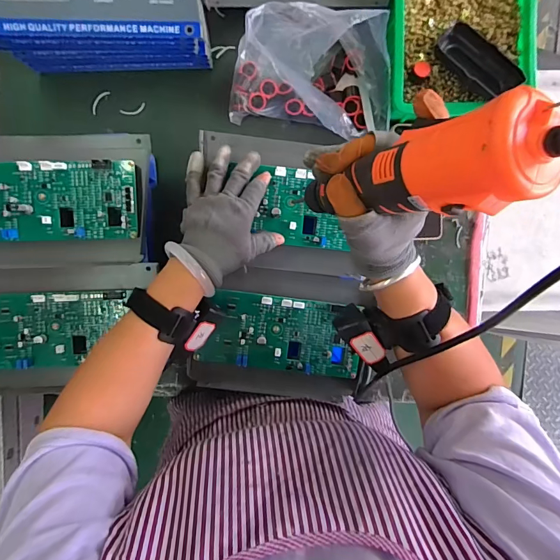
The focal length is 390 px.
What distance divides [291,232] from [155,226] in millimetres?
206

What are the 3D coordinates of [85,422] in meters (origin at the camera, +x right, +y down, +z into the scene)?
(-0.163, 0.120, 0.325)

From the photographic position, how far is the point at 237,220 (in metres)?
0.389

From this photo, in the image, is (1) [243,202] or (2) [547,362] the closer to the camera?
(1) [243,202]

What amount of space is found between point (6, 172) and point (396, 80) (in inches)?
18.43

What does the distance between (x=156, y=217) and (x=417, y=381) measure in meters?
0.393

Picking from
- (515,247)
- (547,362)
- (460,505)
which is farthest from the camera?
(547,362)

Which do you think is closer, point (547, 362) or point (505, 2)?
point (505, 2)

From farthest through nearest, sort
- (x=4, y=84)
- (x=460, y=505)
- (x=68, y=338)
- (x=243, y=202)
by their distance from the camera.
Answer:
(x=4, y=84) > (x=68, y=338) > (x=243, y=202) > (x=460, y=505)

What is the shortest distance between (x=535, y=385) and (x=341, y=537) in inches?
58.74

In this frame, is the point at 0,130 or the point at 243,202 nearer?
the point at 243,202

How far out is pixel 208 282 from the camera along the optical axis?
38.5cm

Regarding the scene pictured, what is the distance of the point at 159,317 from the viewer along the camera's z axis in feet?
1.205

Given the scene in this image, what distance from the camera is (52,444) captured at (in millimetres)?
309

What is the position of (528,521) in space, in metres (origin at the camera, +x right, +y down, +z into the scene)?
(0.151, 0.147, 0.234)

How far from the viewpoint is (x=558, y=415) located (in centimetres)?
144.6

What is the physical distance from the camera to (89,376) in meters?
0.347

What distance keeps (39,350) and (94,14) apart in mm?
375

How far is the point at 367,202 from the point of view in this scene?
0.249m

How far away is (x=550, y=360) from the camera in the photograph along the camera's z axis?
140.8cm

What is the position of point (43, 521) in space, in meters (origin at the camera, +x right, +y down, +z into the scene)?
(-0.156, 0.159, 0.254)

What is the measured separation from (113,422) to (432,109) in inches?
13.56

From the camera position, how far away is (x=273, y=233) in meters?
0.435
